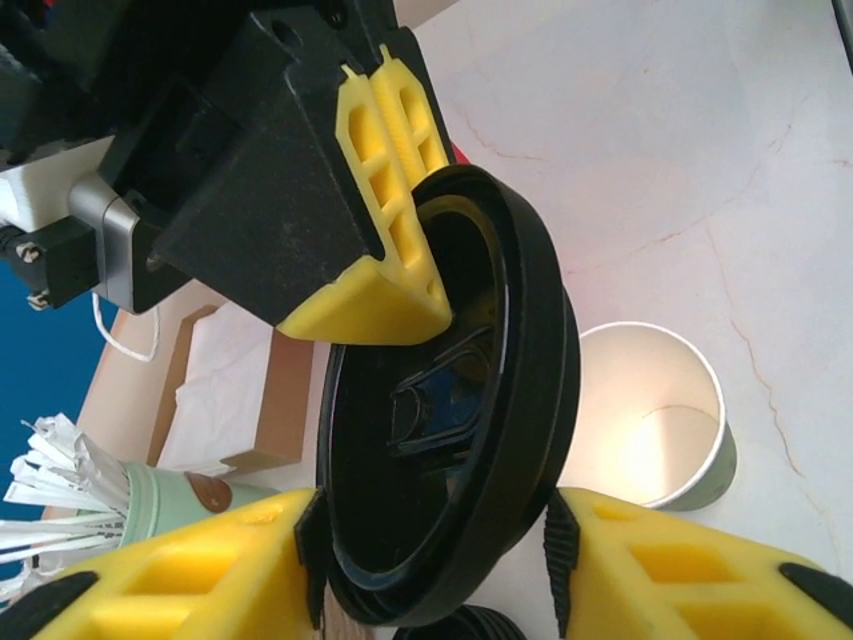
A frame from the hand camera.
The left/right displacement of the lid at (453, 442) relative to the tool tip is 4 mm to the right.
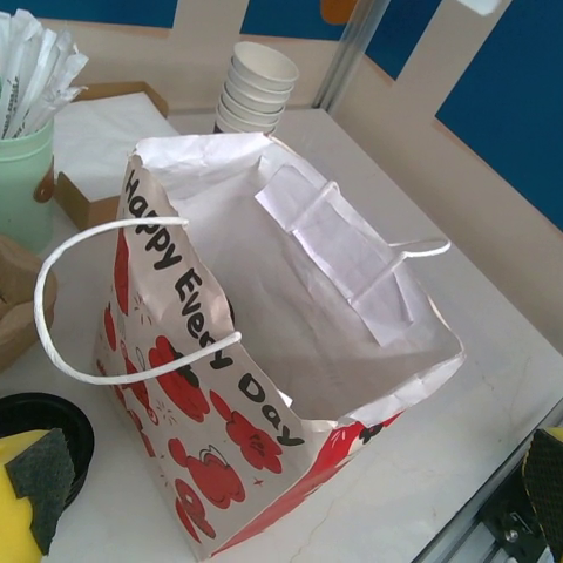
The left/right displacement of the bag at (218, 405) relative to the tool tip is 39 mm to the left.
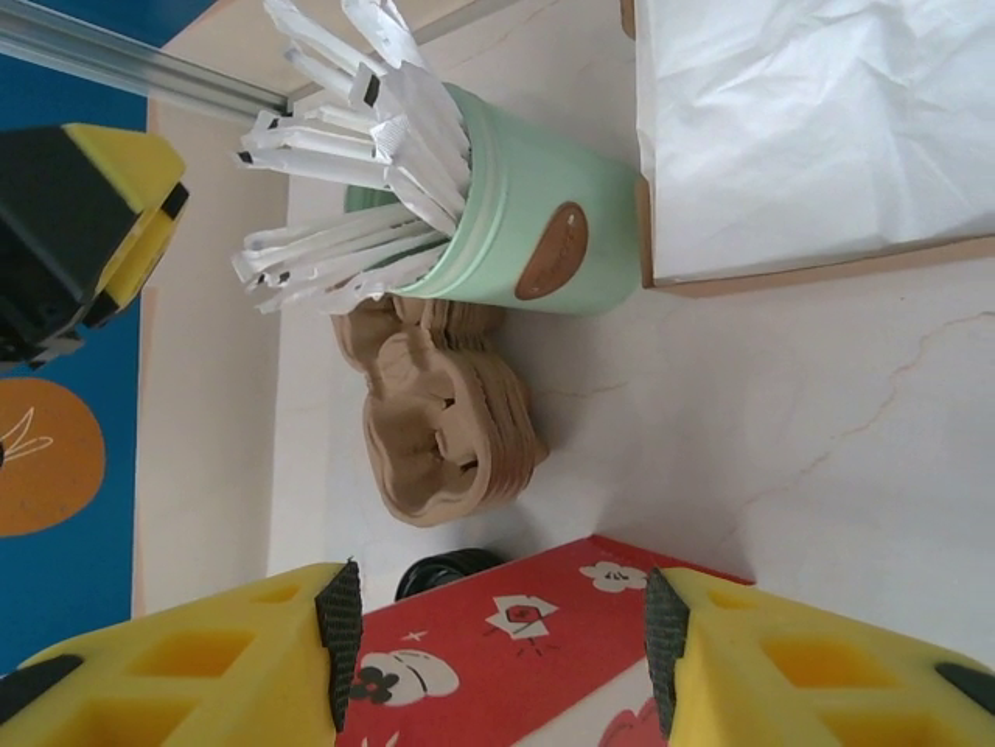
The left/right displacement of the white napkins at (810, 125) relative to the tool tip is 139 mm to the right.
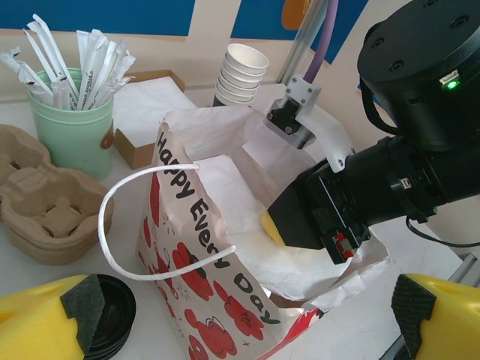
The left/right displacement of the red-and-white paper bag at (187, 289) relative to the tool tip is 53 mm to the left.
